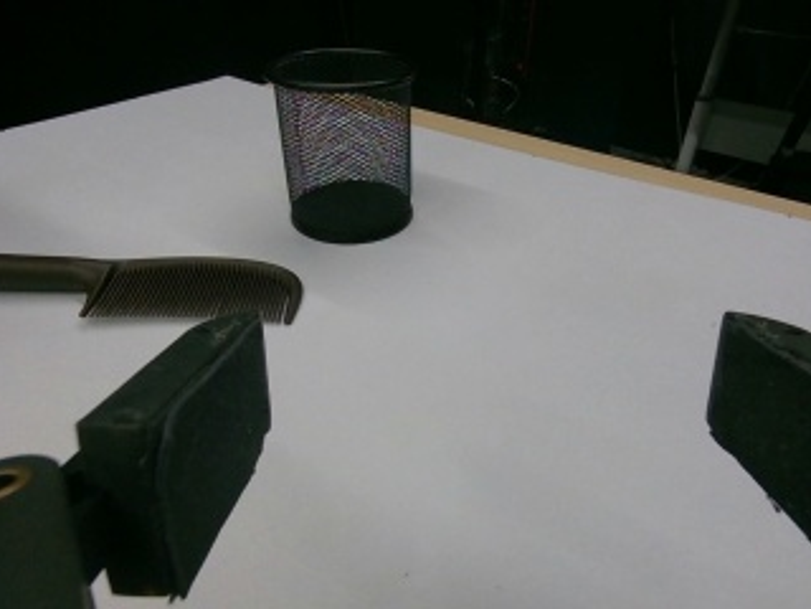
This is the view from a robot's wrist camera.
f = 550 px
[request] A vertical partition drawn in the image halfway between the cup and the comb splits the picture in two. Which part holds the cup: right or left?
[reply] right
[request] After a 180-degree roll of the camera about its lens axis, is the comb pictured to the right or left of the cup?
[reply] right
